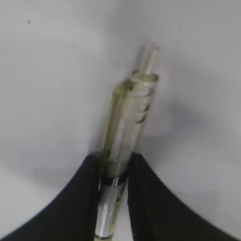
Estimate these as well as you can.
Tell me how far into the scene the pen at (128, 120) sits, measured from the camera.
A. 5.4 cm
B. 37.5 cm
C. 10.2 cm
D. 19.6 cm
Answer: C
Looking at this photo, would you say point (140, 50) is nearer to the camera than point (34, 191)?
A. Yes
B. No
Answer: A
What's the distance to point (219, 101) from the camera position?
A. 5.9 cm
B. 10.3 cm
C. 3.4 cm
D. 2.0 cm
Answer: B
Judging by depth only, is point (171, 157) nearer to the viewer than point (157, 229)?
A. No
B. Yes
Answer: A
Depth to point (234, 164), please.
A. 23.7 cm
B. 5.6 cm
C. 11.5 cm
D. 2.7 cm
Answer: C
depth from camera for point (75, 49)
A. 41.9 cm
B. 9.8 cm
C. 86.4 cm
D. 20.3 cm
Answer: B
